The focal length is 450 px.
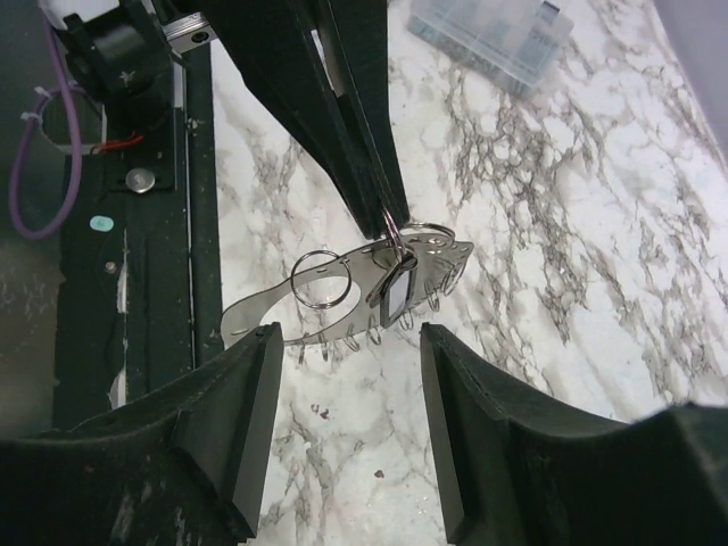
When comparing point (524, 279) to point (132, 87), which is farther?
point (524, 279)

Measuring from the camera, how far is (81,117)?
500 millimetres

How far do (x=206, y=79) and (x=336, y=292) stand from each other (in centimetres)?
31.5

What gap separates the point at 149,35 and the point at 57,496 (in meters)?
0.45

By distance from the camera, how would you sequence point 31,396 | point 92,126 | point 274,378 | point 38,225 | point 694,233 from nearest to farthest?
point 274,378, point 31,396, point 38,225, point 92,126, point 694,233

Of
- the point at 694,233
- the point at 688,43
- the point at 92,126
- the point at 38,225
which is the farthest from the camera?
the point at 688,43

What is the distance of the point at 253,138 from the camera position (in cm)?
52.9

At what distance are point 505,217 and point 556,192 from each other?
0.286ft

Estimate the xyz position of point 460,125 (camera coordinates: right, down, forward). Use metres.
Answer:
(0.121, -0.198, 0.584)

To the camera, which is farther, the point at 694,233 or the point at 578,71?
the point at 578,71

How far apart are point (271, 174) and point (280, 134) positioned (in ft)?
0.18

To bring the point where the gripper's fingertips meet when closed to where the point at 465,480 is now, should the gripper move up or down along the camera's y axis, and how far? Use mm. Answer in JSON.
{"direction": "down", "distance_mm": 20}

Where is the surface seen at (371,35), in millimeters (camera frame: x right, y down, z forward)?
(1, -61, 113)

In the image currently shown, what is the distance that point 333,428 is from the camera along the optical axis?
44.4cm

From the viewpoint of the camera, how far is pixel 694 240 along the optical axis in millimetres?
591

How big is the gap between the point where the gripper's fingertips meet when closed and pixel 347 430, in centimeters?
32.6

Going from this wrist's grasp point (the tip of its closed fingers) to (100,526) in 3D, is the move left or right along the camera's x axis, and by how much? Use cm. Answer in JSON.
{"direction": "left", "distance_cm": 2.8}

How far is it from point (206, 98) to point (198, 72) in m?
0.04

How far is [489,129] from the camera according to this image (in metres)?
0.59

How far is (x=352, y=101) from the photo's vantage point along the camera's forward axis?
0.12 meters

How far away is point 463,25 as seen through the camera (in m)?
0.60

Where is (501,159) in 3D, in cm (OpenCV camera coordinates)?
(17.3, -15.1, 57.8)

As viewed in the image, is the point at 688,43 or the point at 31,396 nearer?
the point at 31,396

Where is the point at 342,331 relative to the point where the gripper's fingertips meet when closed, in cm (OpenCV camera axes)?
(-2.0, 3.9, 32.2)

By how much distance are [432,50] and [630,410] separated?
0.52 meters

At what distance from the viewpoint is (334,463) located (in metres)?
0.43

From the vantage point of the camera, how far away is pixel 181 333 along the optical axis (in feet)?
1.48
